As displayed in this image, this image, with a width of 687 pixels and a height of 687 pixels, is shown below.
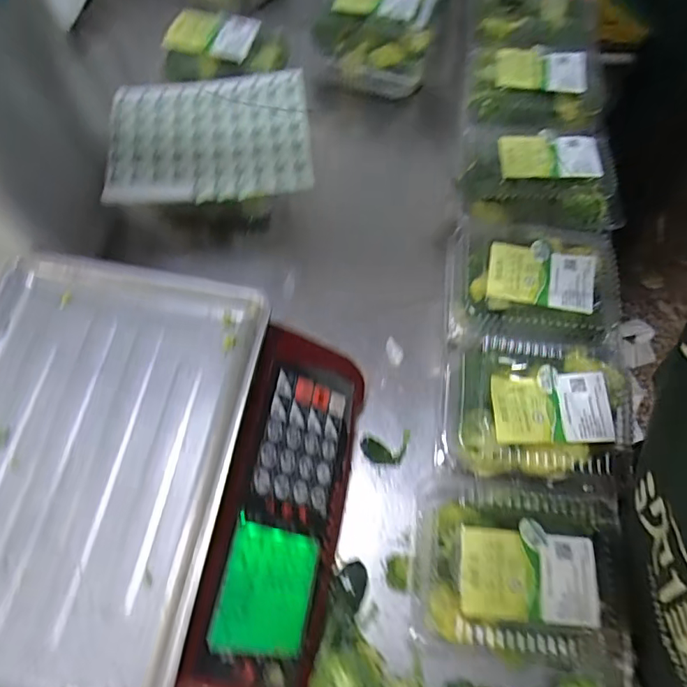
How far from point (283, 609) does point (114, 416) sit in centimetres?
20.9

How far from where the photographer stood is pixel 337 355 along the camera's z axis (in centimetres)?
51.3

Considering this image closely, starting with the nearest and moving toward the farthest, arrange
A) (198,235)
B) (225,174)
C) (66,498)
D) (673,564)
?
(673,564) < (66,498) < (225,174) < (198,235)

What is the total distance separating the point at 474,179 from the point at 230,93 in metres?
0.28

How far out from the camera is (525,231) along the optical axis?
1.750ft

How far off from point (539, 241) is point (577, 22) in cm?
37.0

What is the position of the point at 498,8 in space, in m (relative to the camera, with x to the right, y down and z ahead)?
(0.187, -0.406, 0.628)

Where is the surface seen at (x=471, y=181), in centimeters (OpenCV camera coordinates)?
(14.2, -18.0, 57.5)

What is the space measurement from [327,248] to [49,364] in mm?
536

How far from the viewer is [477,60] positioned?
0.66 m

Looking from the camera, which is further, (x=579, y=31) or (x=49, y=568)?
(x=579, y=31)

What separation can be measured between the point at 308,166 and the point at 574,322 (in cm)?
30.7

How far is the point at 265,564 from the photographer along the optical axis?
0.42 metres

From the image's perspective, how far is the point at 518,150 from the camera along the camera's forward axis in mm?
565

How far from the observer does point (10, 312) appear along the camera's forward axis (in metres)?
0.44

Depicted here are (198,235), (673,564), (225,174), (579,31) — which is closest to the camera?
(673,564)

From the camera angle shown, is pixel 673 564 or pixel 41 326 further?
pixel 41 326

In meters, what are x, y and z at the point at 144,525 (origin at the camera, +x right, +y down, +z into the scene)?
(-0.149, 0.136, 0.388)

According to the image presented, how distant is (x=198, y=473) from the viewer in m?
0.41

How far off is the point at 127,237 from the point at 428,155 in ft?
1.43

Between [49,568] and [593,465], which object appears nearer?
[49,568]

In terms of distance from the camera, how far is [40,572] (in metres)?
0.37

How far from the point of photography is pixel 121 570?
372 mm
